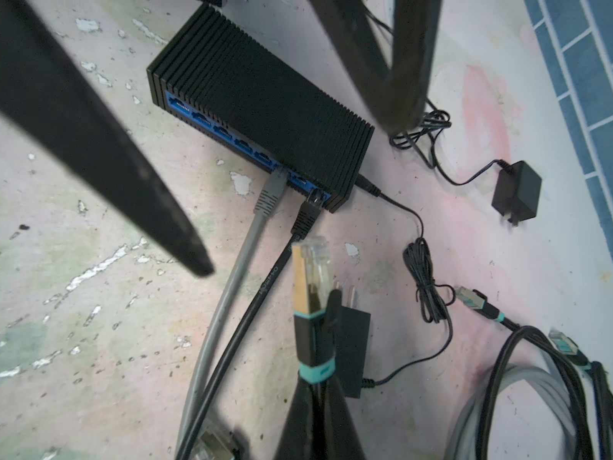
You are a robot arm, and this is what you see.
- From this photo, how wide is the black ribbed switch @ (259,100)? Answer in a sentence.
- It's about 7 cm across.
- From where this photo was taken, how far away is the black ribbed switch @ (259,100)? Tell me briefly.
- 17 cm from the camera.
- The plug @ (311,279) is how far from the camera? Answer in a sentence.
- It's about 8 cm away.
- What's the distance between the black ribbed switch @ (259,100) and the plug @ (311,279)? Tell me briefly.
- Roughly 14 cm in a straight line.
